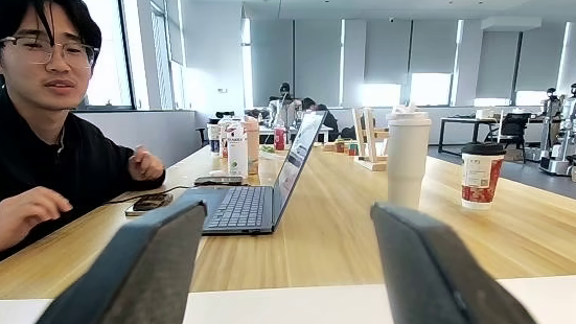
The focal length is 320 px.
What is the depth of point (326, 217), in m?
0.610
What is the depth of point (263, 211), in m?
0.619
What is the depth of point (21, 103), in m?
0.598
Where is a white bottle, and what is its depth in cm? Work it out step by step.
Location: (236, 137)
Endpoints: (235, 122), (239, 175)
Size in the image = sqrt((239 - 235)^2 + (175 - 122)^2) = 53 px
Actual size ≈ 15.0 cm
Distance = focal length * actual size / size in the image = 320 * 15.0 / 53 = 90.6 cm
